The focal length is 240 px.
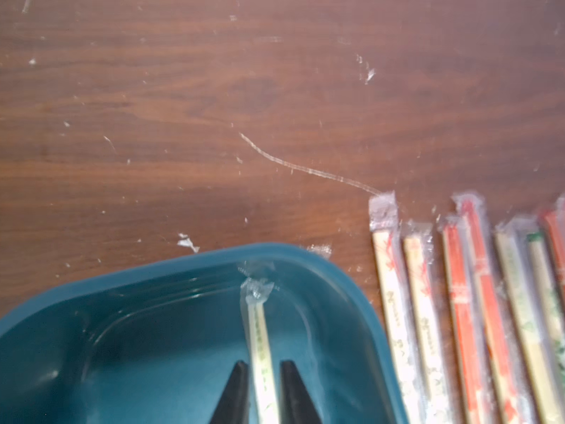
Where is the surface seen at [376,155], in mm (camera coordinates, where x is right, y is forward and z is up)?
(73, 198, 41)

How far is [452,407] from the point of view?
0.539 feet

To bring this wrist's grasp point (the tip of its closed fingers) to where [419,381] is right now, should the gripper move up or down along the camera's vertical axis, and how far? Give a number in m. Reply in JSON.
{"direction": "down", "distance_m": 0.051}

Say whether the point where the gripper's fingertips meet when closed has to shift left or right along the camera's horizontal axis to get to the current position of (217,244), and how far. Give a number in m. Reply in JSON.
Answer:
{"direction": "left", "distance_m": 0.035}

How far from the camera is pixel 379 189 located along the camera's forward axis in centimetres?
19.0

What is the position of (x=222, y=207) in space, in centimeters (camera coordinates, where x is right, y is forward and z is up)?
(-4.2, 16.2, 0.2)

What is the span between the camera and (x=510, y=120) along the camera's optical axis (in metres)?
0.235

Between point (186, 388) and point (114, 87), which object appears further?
point (114, 87)

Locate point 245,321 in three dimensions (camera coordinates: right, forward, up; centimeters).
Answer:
(-2.3, 14.4, -6.4)

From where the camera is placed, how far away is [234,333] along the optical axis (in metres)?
0.141

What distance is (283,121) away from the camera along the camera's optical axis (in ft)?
0.618

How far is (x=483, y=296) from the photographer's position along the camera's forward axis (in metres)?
0.184

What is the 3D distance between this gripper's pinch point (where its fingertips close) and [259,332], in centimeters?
5.4

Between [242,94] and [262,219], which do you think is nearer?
[262,219]

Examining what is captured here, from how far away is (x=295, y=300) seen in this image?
0.496 feet

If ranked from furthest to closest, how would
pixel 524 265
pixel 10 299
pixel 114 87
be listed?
1. pixel 524 265
2. pixel 114 87
3. pixel 10 299

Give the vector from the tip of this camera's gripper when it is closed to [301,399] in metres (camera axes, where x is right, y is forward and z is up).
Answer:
(0.014, -0.022, 0.004)

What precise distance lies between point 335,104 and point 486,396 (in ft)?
0.737

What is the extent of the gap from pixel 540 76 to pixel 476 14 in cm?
8.1

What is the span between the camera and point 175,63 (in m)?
0.181

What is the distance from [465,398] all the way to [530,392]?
58 mm

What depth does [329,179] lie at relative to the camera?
0.604ft

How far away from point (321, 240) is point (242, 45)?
158mm

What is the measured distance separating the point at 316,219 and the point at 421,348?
0.357ft

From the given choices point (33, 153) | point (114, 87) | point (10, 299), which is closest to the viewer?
point (10, 299)

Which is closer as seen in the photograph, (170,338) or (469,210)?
(170,338)

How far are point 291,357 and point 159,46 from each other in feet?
0.748
